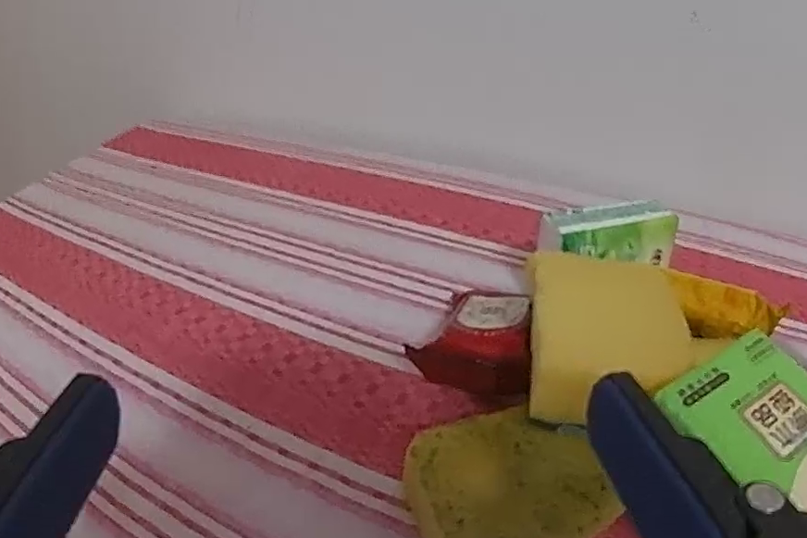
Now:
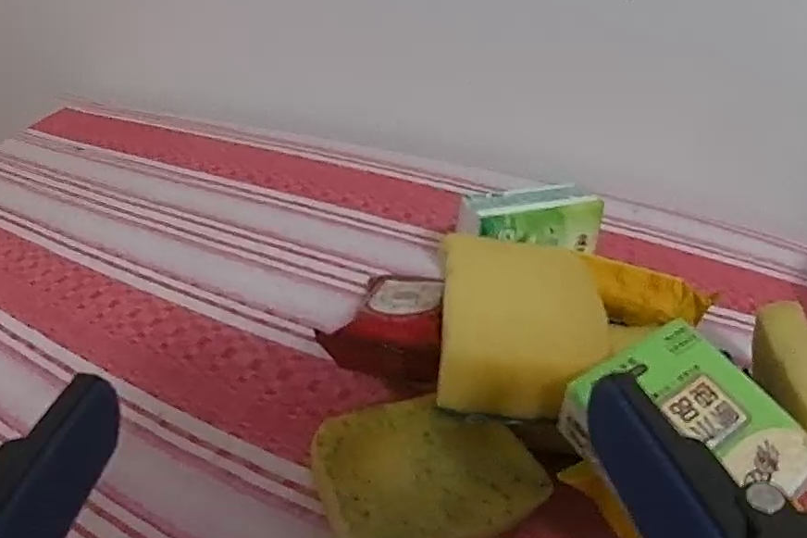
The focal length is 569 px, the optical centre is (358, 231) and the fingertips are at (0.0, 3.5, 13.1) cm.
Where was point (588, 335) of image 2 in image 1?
[670, 347]
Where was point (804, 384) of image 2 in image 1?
out of view
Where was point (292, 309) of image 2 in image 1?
[379, 325]
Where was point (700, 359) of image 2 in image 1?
[777, 368]
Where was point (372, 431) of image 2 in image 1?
[465, 443]
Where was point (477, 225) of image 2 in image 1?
[559, 241]
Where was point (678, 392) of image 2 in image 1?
[758, 399]
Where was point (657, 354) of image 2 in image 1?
[738, 363]
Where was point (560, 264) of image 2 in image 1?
[640, 279]
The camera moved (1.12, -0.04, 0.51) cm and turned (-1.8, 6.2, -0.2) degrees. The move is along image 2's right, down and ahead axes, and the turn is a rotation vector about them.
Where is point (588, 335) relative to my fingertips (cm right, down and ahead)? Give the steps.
Match in image 1: (670, 347)
Lens distortion: too large to triangulate
Depth by eye ≈ 17.1 cm
Right of the camera ≈ 7.4 cm
Down from the camera ≈ 3.4 cm
From the fingertips = (right, down, depth) − fingertips = (7.4, 3.4, 17.1) − (0.0, 3.5, 13.1) = (7.4, -0.1, 4.0) cm
Would closing now pinch that exact spot? no
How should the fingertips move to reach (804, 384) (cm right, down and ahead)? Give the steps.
Match in image 1: out of view, so can't triangulate
Depth by eye ≈ 16.4 cm
Right of the camera ≈ 17.4 cm
Down from the camera ≈ 5.9 cm
From the fingertips = (right, down, depth) − fingertips = (17.4, 5.9, 16.4) − (0.0, 3.5, 13.1) = (17.4, 2.4, 3.3) cm
Would closing now pinch that exact spot? no
